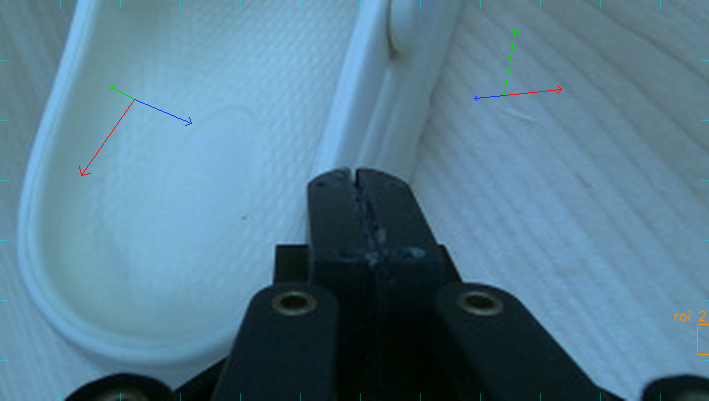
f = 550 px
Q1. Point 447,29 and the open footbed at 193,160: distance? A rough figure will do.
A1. Straight-line distance, point 447,29 to the open footbed at 193,160: 4 in.

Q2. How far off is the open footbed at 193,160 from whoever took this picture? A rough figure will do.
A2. Seen from the camera, the open footbed at 193,160 lies at a depth of 7 in.

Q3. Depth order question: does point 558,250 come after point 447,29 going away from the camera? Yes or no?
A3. No

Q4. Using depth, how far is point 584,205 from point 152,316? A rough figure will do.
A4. Point 584,205 and point 152,316 sit about 5 in from each other.

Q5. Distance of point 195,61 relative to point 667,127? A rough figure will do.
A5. As the crow flies, point 667,127 to point 195,61 is 6 in.

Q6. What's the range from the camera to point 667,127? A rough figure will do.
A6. Point 667,127 is at a depth of 6 in.

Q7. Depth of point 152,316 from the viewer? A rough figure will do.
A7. Point 152,316 has a depth from the camera of 6 in.

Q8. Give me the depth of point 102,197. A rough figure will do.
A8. Seen from the camera, point 102,197 lies at a depth of 6 in.

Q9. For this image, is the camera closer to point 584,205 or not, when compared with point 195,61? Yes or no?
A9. Yes

